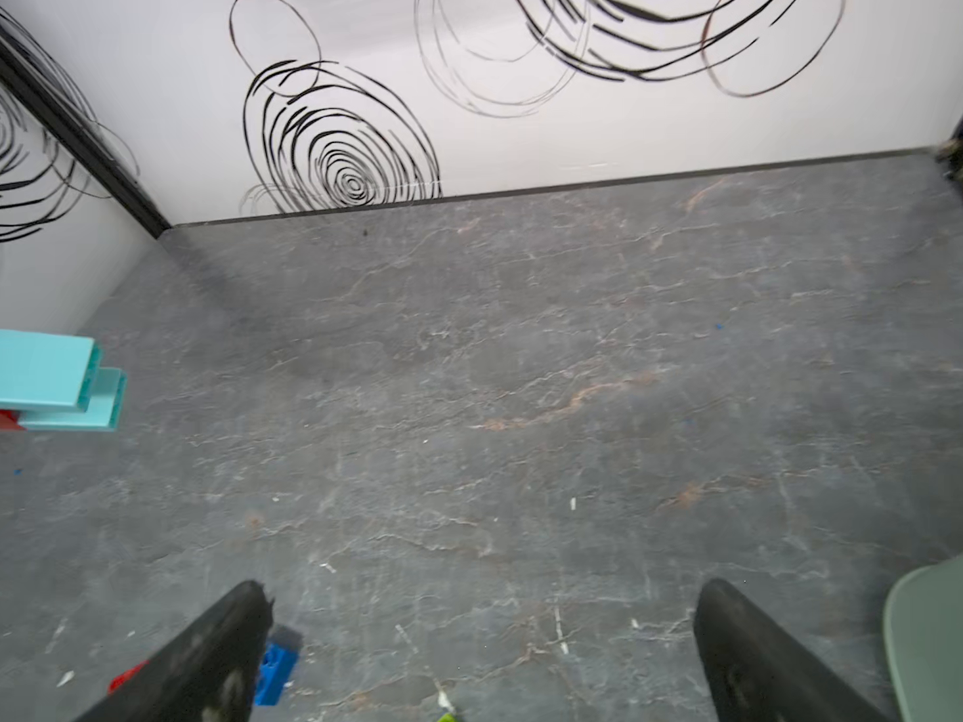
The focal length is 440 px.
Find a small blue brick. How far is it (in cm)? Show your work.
Location: (35, 369)
Endpoints: (29, 410), (36, 333)
Span in the image = √((36 − 29)² + (410 − 333)²) = 77 px
Real span ≈ 3.4 cm
Distance = focal length × real span ÷ span in the image = 440 × 3.4 ÷ 77 = 19.4 cm
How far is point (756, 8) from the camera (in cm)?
43.9
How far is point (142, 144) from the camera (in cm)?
73.5
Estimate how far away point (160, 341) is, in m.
0.607
